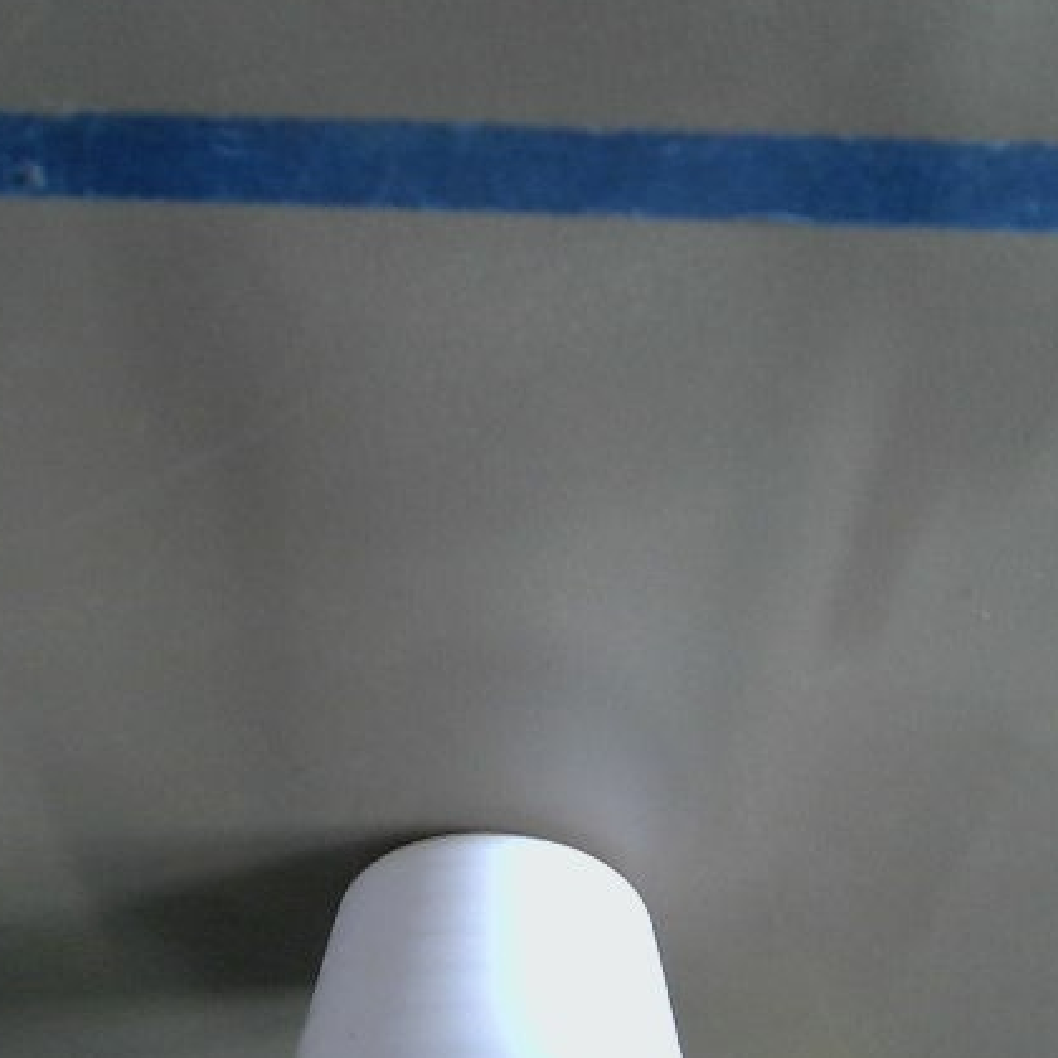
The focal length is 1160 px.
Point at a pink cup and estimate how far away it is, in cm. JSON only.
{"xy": [492, 983], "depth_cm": 17.8}
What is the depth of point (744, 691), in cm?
17.4
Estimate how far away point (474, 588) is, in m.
0.16
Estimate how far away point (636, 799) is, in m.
0.20
